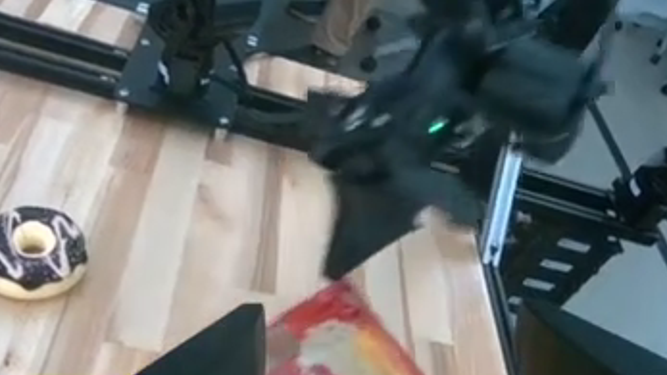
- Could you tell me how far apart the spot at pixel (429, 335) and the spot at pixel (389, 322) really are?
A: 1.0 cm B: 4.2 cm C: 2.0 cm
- B
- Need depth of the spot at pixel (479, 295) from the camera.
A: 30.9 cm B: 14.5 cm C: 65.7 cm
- C
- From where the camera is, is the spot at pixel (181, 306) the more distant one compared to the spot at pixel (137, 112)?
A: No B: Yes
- A
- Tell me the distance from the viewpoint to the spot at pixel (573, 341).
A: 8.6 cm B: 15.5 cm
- A
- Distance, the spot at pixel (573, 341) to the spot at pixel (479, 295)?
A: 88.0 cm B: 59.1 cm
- B
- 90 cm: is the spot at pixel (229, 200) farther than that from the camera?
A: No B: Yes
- A
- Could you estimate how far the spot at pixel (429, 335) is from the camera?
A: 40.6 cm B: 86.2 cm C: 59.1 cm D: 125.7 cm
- C
